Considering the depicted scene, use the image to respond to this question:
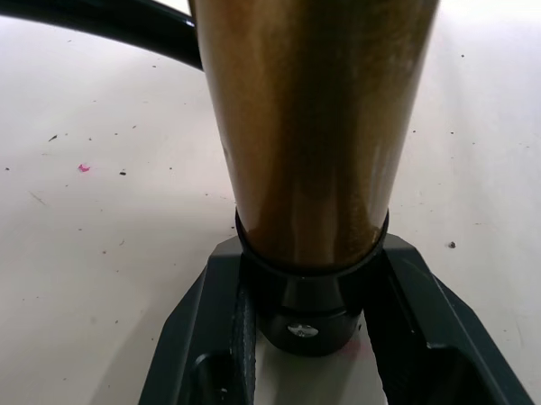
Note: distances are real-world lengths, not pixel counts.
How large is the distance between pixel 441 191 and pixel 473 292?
0.136 feet

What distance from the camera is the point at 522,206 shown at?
0.408 feet

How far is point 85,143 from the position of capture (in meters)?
0.15

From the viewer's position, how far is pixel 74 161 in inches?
5.58

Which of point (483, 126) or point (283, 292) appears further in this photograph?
point (483, 126)

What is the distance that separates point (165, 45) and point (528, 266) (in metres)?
0.12

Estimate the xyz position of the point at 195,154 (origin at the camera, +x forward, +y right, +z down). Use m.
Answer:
(0.142, -0.030, -0.019)

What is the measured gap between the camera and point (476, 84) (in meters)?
0.18

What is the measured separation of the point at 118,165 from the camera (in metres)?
0.14

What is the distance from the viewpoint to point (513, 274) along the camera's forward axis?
4.18 inches

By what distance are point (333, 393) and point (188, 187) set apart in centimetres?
8.2

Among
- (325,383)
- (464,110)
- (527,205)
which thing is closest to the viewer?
(325,383)

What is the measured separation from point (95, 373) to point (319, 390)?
56mm

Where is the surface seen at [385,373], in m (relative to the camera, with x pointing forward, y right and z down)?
(0.071, 0.023, 0.034)

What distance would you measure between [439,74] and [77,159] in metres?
0.18

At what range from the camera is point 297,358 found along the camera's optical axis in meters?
0.09

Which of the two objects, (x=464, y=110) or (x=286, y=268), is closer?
(x=286, y=268)

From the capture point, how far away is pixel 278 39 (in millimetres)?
41

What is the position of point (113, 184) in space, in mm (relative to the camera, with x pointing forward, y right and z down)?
(132, -59, -7)

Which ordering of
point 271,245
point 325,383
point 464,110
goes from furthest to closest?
point 464,110 → point 325,383 → point 271,245

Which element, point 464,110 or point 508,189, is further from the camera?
point 464,110

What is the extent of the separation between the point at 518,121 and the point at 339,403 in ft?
0.48

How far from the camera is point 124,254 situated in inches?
4.38
